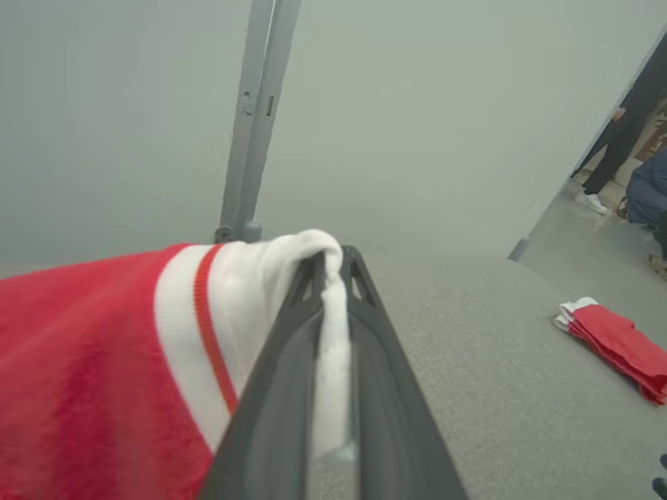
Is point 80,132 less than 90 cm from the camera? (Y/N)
Y
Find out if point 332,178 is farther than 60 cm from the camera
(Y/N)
Y
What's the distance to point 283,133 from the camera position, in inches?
It's 24.9 in away.
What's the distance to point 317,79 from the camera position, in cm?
Roughly 59.7 cm.
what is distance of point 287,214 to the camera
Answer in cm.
Roughly 75.1 cm.
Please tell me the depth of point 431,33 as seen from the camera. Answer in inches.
Around 24.9 in.
